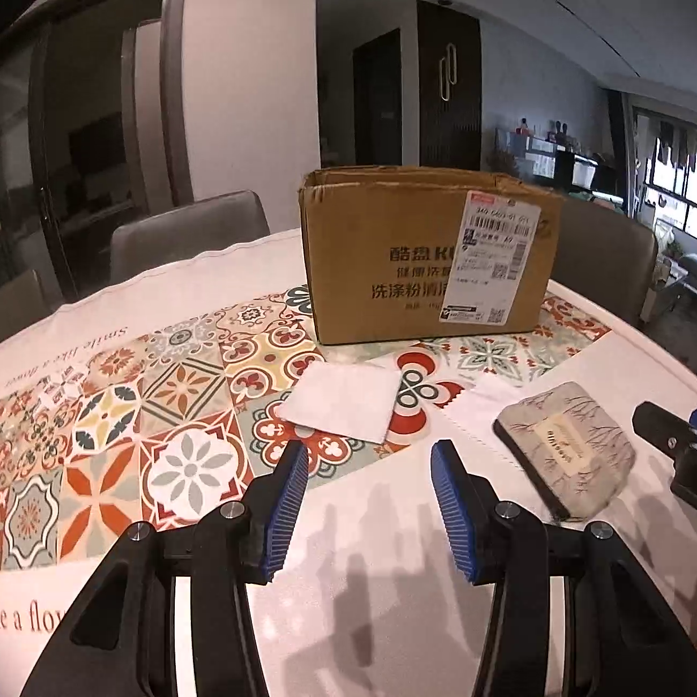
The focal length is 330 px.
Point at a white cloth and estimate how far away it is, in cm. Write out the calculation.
Location: (341, 400)
Edge pixels: (295, 385), (393, 408)
Apparent size = sqrt((393 - 295)^2 + (408 - 385)^2) = 101 px
Actual size ≈ 8.2 cm
Distance = focal length * actual size / apparent size = 330 * 8.2 / 101 = 26.8 cm
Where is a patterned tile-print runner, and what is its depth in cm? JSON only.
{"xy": [169, 424], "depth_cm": 23.4}
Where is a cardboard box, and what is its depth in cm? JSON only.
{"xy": [383, 233], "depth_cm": 24.4}
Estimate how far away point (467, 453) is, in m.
0.212
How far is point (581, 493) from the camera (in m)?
0.166
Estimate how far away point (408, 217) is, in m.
0.237
